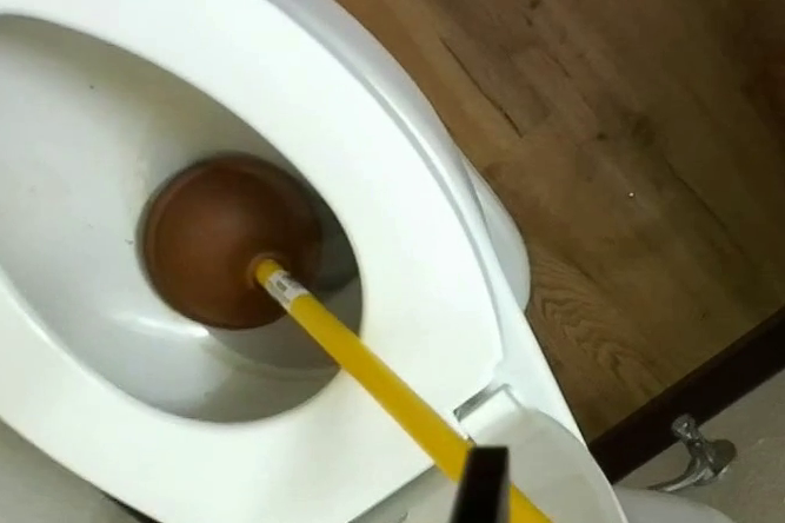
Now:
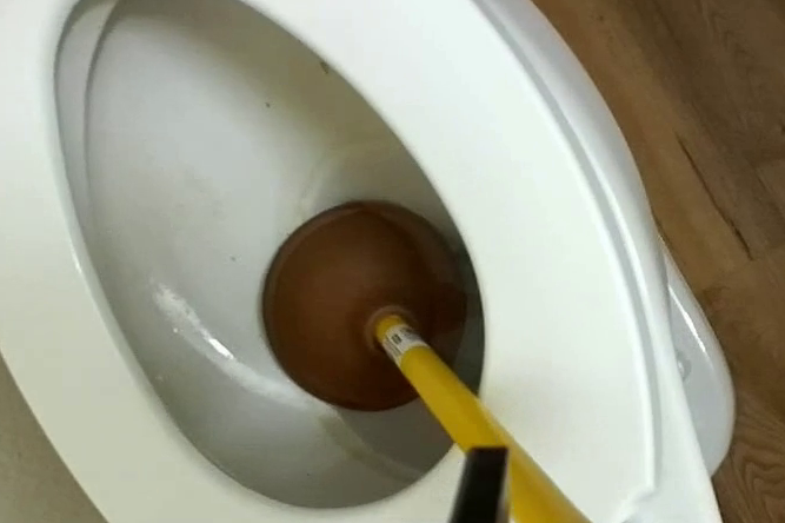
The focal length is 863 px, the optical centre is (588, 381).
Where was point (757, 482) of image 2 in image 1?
[556, 316]
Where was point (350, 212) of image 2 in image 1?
[201, 171]
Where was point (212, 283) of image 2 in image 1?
[83, 250]
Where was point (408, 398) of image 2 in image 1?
[279, 314]
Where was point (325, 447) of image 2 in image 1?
[215, 367]
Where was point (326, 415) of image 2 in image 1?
[207, 339]
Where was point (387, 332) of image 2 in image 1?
[269, 277]
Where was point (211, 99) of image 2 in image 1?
[39, 90]
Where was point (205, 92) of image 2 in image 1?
[33, 85]
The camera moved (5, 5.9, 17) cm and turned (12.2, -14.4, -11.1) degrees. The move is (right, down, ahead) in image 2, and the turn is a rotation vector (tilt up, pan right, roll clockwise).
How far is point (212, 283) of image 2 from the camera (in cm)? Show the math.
In image 1: (83, 250)
Lens distortion: small
Without the rotation = (83, 250) rotated by (-12.2, 14.4, 11.1) degrees = (360, 374)
Disparity in x = 360 − 212 = 148 px
Pixels from centre = 360 − 588 = -228 px
Depth = (focal length × move right − pixels from centre × move ahead) / disparity = (863 × 5 − (-228) × 17) / 148 = (4315 − (-3876)) / 148 = 8191 / 148 = 55.3 cm
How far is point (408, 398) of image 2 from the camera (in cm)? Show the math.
In image 1: (279, 314)
Lens distortion: small
Without the rotation = (279, 314) rotated by (-12.2, 14.4, 11.1) degrees = (507, 462)
Disparity in x = 507 − 408 = 99 px
Pixels from centre = 507 − 588 = -81 px
Depth = (focal length × move right − pixels from centre × move ahead) / disparity = (863 × 5 − (-81) × 17) / 99 = (4315 − (-1377)) / 99 = 5692 / 99 = 57.5 cm
